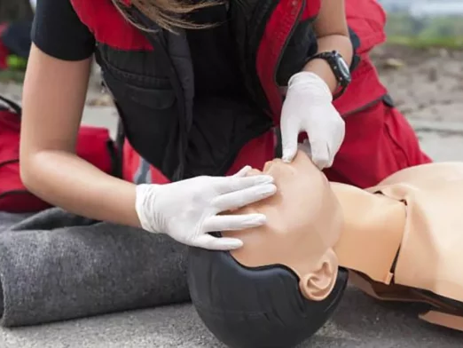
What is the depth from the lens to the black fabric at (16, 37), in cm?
349.6
